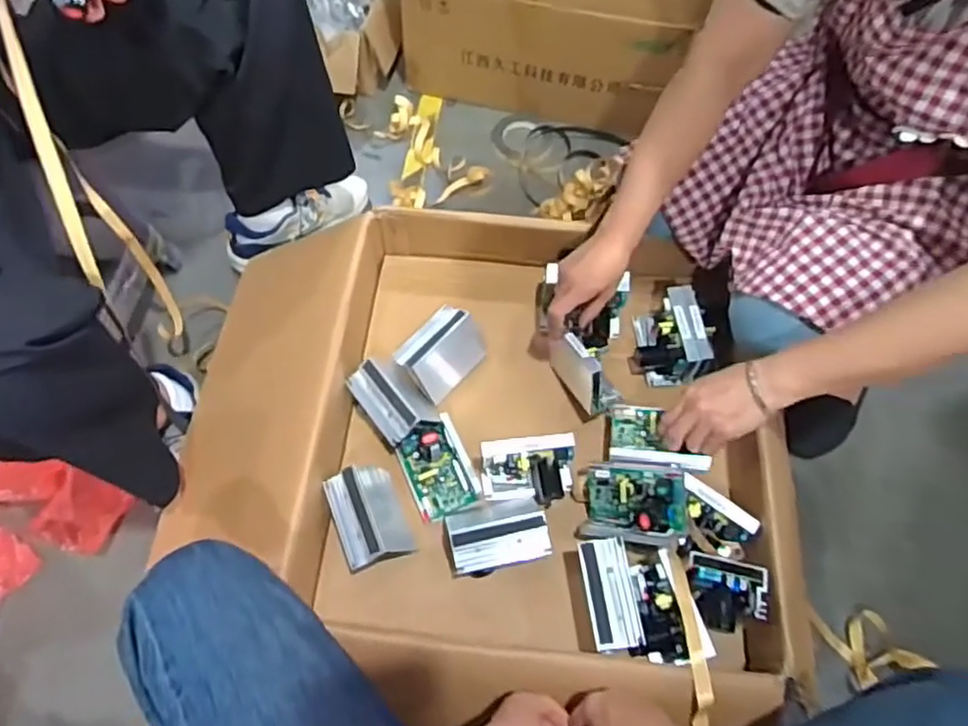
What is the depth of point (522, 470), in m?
0.775
